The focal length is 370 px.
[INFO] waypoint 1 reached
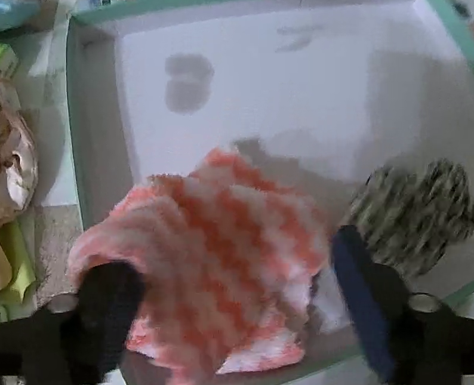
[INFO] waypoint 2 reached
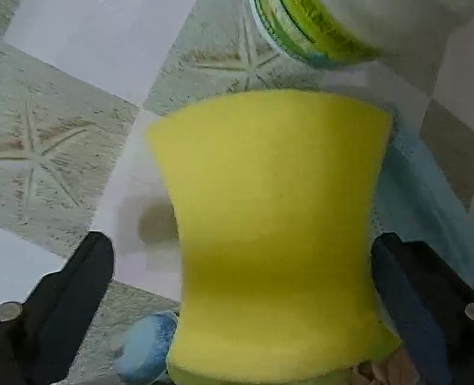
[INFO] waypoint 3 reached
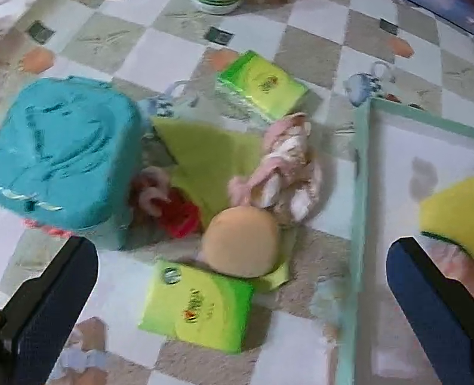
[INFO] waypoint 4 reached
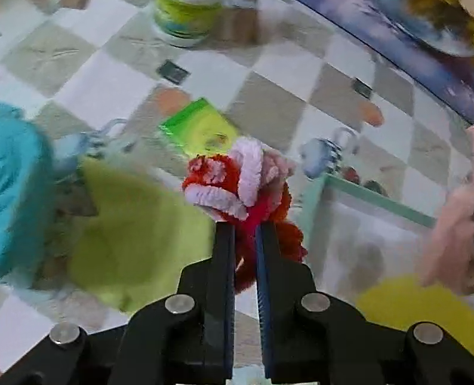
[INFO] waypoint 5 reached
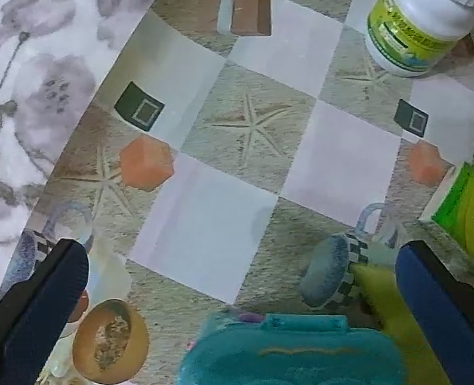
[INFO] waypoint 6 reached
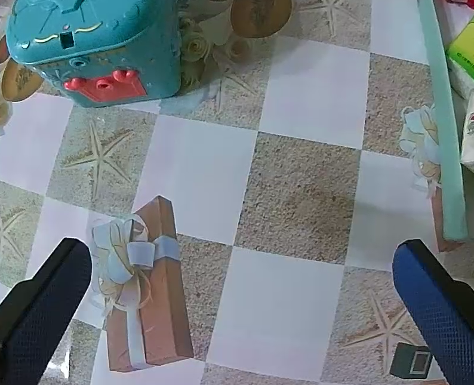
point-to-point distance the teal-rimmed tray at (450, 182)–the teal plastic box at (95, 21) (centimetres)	19.6
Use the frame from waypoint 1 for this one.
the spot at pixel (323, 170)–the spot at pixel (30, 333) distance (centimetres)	18.3
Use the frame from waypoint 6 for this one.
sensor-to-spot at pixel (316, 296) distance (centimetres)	19.1
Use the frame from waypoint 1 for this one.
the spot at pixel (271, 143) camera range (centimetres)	21.9
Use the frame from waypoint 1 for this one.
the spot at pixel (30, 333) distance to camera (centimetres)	6.9
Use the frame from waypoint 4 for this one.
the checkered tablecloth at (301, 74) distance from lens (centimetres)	35.0
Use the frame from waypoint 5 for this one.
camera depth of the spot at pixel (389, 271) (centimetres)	20.1
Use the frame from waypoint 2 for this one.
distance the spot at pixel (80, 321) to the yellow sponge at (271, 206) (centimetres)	6.3
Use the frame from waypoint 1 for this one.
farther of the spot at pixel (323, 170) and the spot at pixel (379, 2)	spot at pixel (379, 2)
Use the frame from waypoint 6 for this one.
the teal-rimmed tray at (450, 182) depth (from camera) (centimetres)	17.9
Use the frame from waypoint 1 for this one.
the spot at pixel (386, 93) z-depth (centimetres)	24.0
